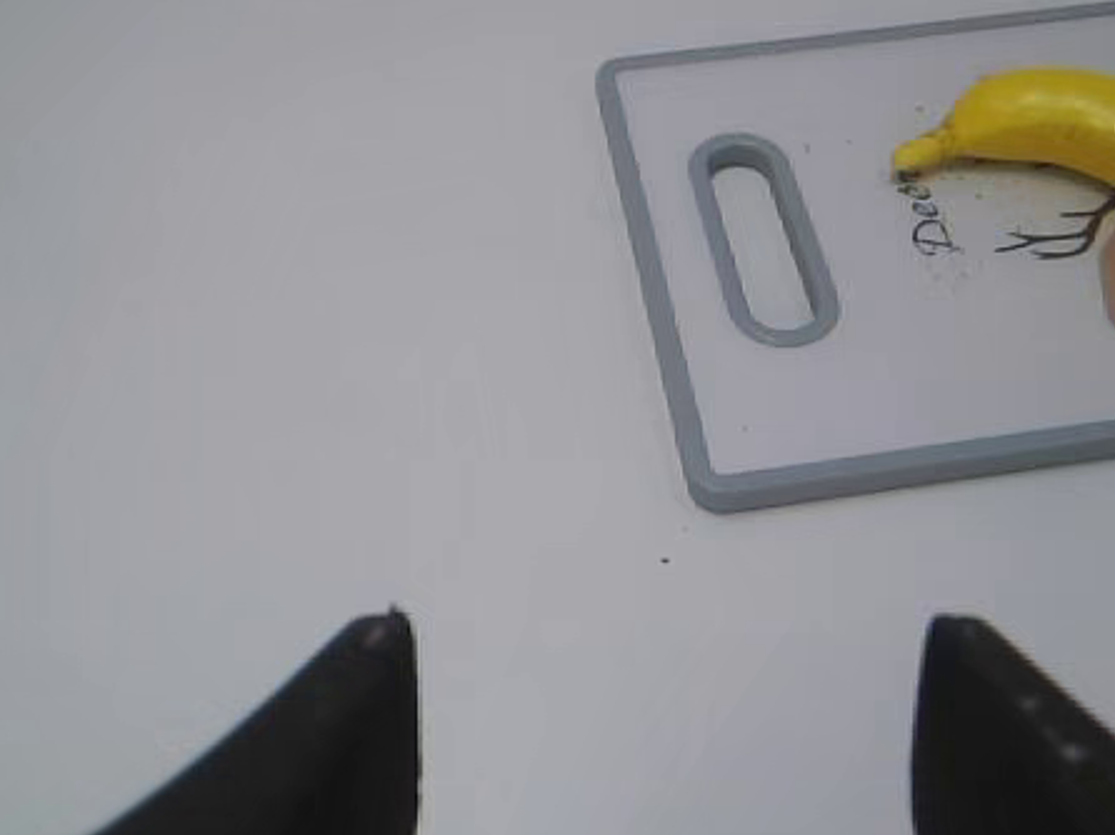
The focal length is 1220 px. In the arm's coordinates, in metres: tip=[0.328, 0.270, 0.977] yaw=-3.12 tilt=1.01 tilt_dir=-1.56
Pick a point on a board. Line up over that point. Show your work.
Board: at (953, 338)
Where the gripper would land: below the image
Error right in the image ≈ 0.109 m
Error up in the image ≈ 0.228 m
Image right, in the arm's axes = (cos(yaw), sin(yaw)) = (cos(-3.12), sin(-3.12)) = (-1.000, -0.022)
Image up, in the arm's axes = (-sin(yaw), cos(yaw)) = (0.022, -1.000)
Move = error right × image right + error up × image up = 0.109 × (-1.000, -0.022) + 0.228 × (0.022, -1.000) = (-0.104, -0.230) m
New position = tip + move = (0.328, 0.270) + (-0.104, -0.230) = (0.224, 0.040) m
Length of the move = √((-0.104)² + (-0.230)²) = 0.252 m
Lined up to begin with (within 0.02 m)? 0.252 ≥ 0.02, so no
